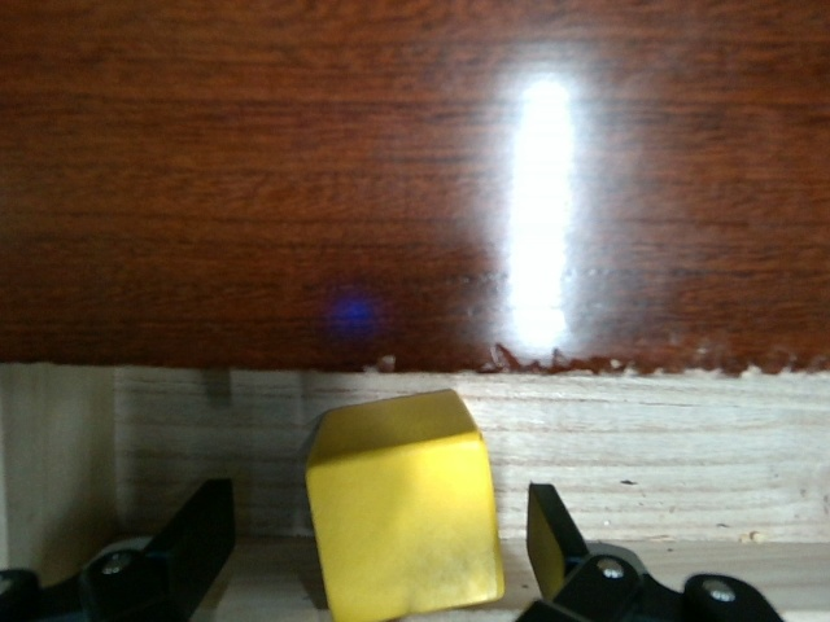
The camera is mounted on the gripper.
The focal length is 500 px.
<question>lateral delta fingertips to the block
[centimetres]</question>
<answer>0.5 to the right</answer>
